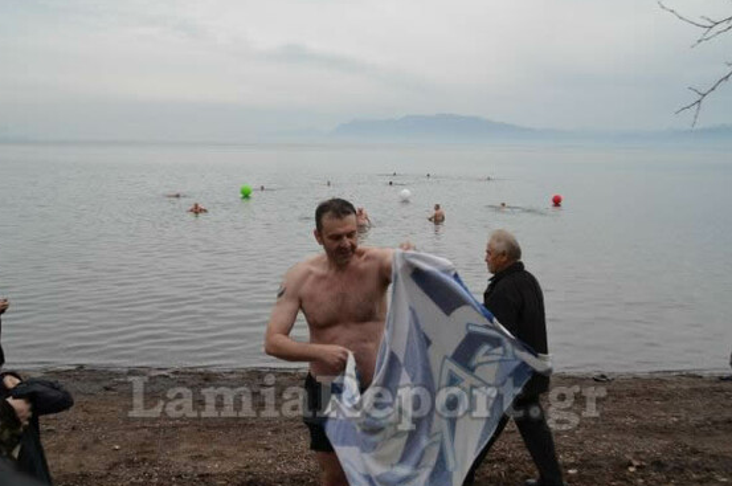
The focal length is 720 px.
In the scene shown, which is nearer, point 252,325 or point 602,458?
point 602,458

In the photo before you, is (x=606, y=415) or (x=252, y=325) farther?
(x=252, y=325)

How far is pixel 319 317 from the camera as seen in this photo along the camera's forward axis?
189 inches

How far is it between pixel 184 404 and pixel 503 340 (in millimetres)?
5905

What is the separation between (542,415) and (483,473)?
958 mm

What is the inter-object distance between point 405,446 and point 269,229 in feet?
90.4

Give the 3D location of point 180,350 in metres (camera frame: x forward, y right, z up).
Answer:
(12.88, -3.35, -1.94)

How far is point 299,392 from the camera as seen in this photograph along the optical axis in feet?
32.5

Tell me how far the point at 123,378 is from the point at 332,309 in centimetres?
715

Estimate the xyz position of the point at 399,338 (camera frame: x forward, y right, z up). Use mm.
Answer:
(4527, 209, -603)

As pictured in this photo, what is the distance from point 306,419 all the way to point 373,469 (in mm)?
642

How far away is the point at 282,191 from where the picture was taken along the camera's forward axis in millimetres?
56785

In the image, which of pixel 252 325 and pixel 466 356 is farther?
pixel 252 325

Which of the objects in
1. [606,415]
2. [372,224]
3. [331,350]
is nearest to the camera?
[331,350]

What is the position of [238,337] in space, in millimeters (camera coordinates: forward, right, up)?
(13760, -2450, -1813)

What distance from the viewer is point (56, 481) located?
6478mm

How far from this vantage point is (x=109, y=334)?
13819 millimetres

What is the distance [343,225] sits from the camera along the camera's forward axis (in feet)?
15.0

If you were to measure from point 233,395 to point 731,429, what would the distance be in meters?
6.18

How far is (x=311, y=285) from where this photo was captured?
485cm

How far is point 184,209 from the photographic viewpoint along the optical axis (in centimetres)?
3953

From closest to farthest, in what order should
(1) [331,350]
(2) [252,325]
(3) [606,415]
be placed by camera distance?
(1) [331,350] < (3) [606,415] < (2) [252,325]

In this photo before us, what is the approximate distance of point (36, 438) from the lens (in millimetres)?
4041
